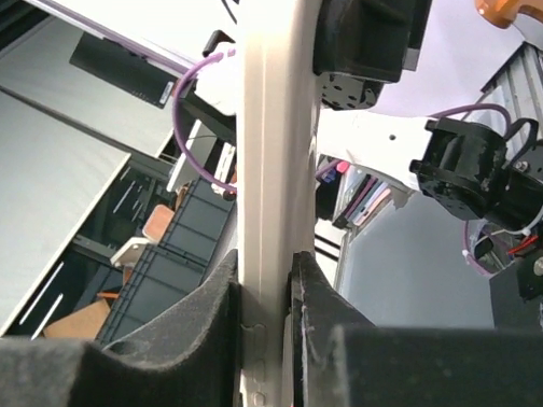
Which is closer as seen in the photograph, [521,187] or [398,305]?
[521,187]

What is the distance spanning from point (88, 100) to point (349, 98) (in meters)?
3.263

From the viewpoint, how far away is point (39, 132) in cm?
301.5

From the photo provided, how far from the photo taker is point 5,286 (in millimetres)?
2495

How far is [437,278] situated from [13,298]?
2458 mm

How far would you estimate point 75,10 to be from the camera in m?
0.792

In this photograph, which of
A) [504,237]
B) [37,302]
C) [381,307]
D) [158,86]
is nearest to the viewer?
[504,237]

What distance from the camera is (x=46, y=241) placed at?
268.7cm

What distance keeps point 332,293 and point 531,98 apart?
2.053 ft

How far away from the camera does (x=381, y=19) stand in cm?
16.3

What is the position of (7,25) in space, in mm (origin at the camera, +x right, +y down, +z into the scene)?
(-1780, -1203, 3213)

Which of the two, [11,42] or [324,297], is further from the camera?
[11,42]

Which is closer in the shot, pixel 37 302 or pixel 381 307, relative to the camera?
pixel 381 307

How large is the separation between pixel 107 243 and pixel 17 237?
0.475 meters

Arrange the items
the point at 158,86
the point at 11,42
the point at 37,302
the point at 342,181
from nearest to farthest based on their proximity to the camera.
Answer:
the point at 158,86, the point at 342,181, the point at 37,302, the point at 11,42

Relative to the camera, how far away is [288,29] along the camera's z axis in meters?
0.085

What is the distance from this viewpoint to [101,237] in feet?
9.453

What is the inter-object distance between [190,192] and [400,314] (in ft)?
7.148

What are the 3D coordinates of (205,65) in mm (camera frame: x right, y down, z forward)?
(-69, -146, 496)

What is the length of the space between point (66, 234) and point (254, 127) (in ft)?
9.537

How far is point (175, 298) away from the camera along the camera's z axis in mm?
2395

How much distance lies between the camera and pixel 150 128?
10.857 ft

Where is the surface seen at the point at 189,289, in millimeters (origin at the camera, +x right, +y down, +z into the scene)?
(-423, 443, 2444)
